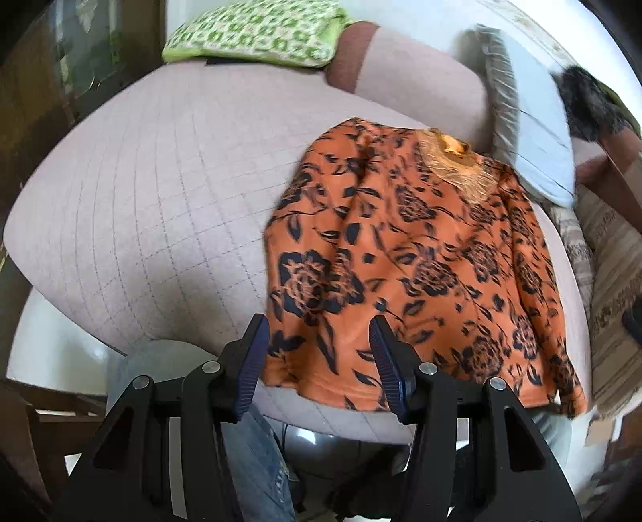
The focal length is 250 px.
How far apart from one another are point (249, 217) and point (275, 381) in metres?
0.178

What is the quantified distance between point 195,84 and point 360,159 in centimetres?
49.0

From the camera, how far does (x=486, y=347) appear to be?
8.79 inches

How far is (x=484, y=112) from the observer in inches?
18.11

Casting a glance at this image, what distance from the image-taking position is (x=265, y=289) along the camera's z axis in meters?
0.234

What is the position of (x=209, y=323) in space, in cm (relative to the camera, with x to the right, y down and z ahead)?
(-9.9, 5.3, 20.6)

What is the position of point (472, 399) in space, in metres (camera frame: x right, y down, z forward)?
(0.051, 0.045, 0.061)

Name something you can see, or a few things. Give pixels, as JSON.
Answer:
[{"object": "dark wooden cabinet", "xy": [36, 100]}, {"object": "pale quilted sofa seat", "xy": [152, 192]}, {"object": "striped cushion", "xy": [614, 281]}, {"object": "green-and-white checked cushion", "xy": [257, 34]}, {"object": "grey-blue pillow", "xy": [529, 133]}]

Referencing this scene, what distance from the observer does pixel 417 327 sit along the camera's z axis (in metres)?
0.225

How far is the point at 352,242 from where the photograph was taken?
0.801ft

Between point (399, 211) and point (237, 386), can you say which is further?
point (399, 211)

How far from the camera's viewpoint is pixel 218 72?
0.466m

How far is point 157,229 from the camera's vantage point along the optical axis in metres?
0.237

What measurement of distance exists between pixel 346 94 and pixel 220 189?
0.448 meters

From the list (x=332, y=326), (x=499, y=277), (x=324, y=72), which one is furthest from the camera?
(x=324, y=72)

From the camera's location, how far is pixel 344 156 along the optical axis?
12.25 inches

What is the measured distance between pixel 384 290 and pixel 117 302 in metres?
0.272

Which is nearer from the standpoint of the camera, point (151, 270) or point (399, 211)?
point (151, 270)
